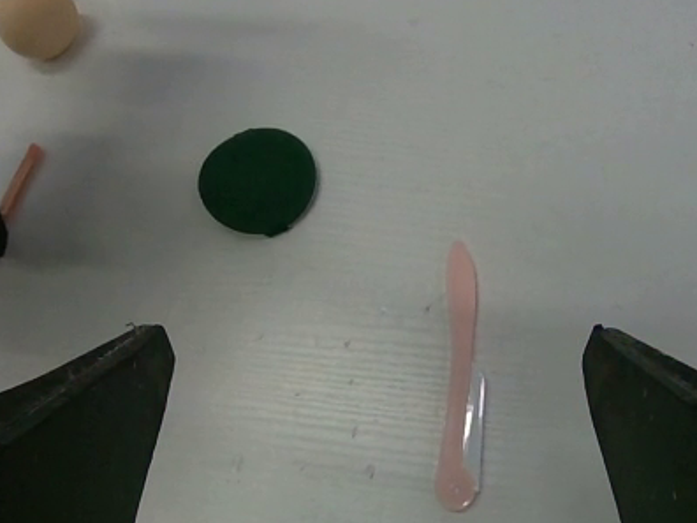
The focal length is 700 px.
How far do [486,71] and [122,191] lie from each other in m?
0.176

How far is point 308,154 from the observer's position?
307 mm

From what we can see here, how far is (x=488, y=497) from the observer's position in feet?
0.845

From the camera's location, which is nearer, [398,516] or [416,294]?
[398,516]

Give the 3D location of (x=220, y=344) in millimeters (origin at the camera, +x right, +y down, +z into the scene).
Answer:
(-53, 34, 292)

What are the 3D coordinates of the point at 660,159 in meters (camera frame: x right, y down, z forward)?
(0.133, -0.044, 0.289)

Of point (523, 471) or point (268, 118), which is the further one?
point (268, 118)

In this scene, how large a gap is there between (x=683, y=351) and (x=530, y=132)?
0.111m

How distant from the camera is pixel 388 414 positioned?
0.272 meters

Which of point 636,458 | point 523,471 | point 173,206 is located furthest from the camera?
point 173,206

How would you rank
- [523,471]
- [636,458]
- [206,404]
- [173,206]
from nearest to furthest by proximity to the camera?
[636,458], [523,471], [206,404], [173,206]

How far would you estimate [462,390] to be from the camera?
271 millimetres

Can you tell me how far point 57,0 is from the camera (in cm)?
33.1

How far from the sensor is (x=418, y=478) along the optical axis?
0.864 feet

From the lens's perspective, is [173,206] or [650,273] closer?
[650,273]

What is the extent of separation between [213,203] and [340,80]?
0.083 meters

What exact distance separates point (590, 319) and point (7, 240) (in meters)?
0.257

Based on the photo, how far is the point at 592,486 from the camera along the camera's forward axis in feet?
0.831

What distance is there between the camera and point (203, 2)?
1.150 ft

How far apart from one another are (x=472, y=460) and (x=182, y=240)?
154 mm

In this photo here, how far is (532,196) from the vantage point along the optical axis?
292 millimetres

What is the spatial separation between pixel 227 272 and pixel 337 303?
0.050 metres

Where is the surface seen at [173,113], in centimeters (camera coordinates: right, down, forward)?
(-8.3, -7.0, 33.2)
